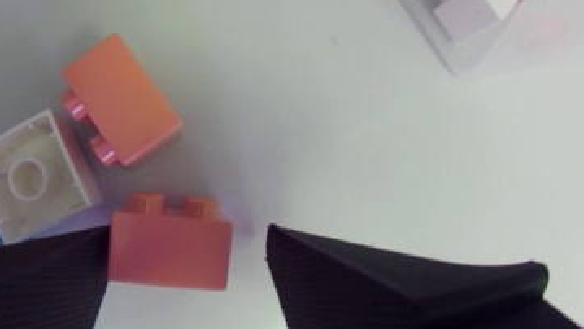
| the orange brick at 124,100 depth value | 9 centimetres |
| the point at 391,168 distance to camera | 14 centimetres |
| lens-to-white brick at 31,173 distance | 9 centimetres |
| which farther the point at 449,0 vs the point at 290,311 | the point at 449,0 |
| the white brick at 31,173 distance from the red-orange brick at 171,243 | 5 centimetres |
